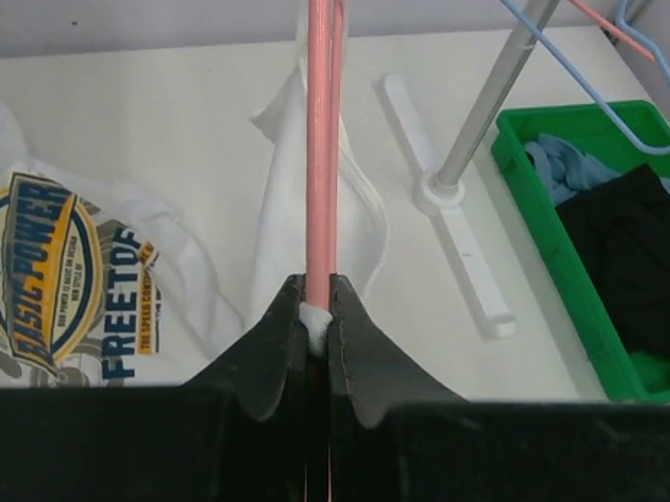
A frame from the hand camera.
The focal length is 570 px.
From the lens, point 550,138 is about 72.7 centimetres away.
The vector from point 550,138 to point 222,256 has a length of 44.4 centimetres.
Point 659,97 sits 89.6 centimetres from the camera.
